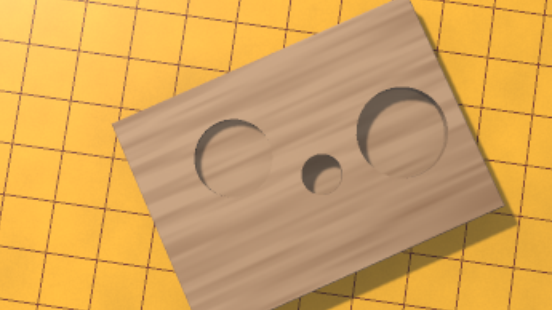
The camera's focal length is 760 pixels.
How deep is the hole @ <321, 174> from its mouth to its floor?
0.008 m

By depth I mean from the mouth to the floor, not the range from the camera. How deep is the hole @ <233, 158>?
0.004 m

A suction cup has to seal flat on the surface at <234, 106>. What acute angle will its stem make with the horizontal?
90 degrees

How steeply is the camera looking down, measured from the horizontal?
88 degrees

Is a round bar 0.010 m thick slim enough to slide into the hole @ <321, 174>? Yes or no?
yes

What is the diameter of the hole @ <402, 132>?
0.036 m

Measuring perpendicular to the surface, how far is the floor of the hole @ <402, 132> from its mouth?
0.007 m

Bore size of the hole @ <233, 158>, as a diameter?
0.031 m

